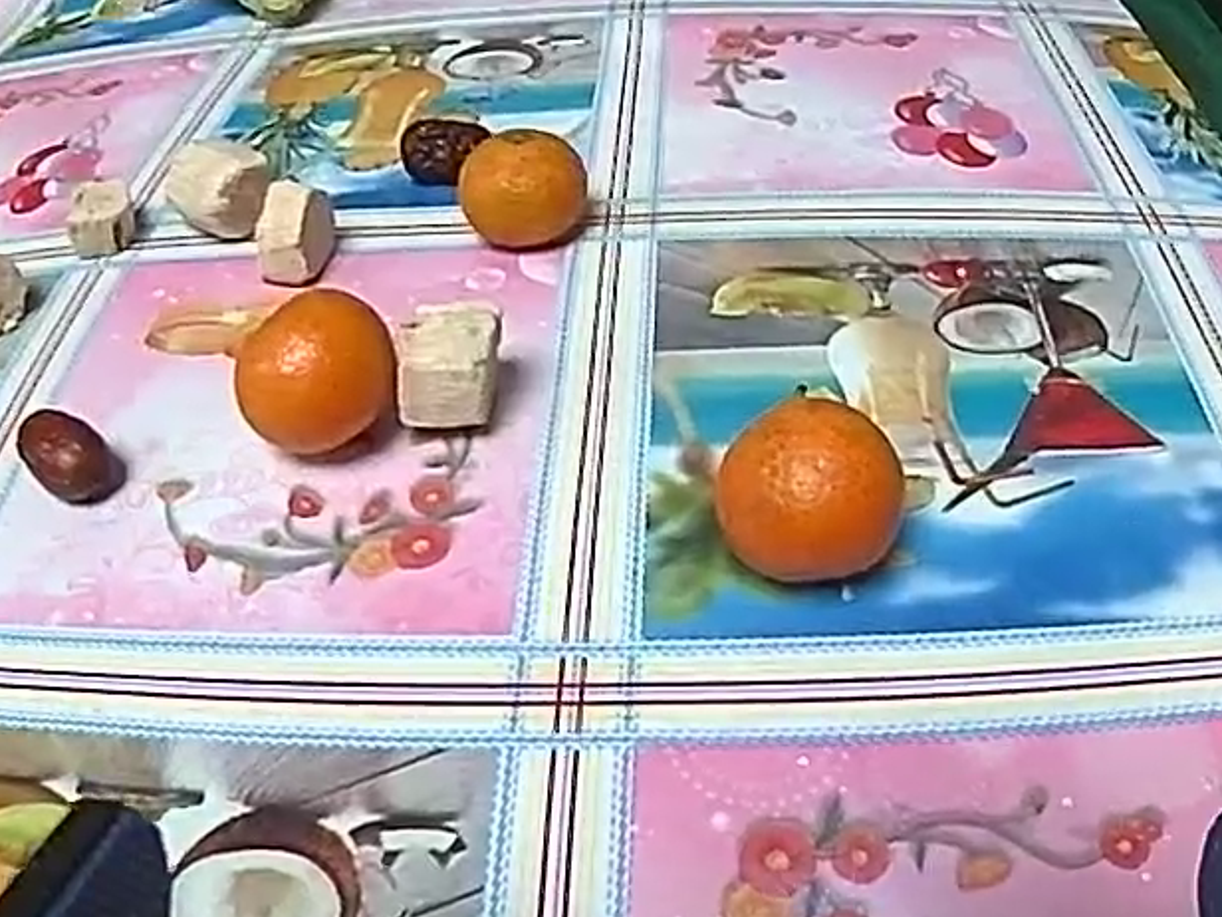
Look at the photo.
narrower than 5 cm, the orange at (810, 485)? (yes/no)
yes
quick check: the orange at (810, 485) or the mandarin at (522, 179) closer to cam?
the orange
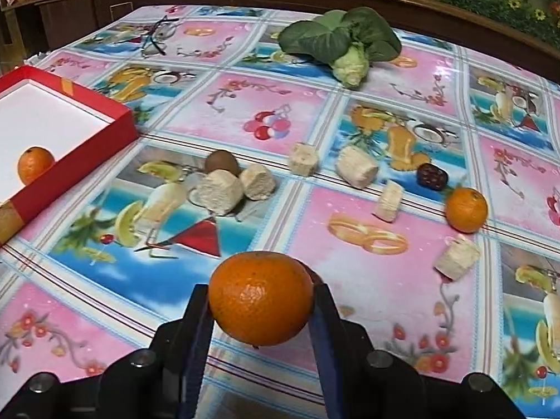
quick check: the mandarin at (34, 162) or the leafy vegetable at (341, 39) closer to cam?
the mandarin
